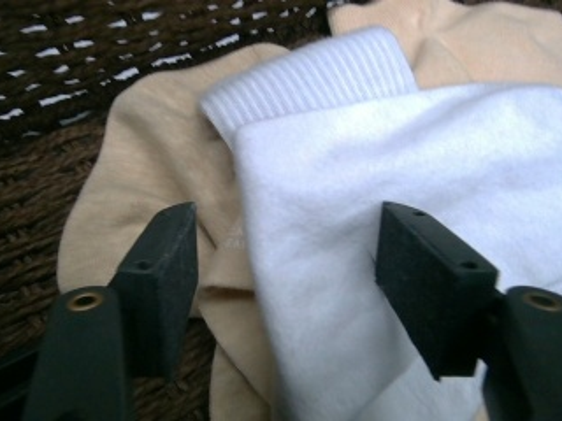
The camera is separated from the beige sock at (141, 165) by 145 millimeters.
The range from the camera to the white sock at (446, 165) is 109 millimeters.
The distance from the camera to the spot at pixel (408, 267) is 80 millimeters.
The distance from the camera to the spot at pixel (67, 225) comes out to 121 millimeters.
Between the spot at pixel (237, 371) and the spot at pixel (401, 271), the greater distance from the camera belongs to the spot at pixel (237, 371).
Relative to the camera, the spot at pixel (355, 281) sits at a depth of 95 millimeters.
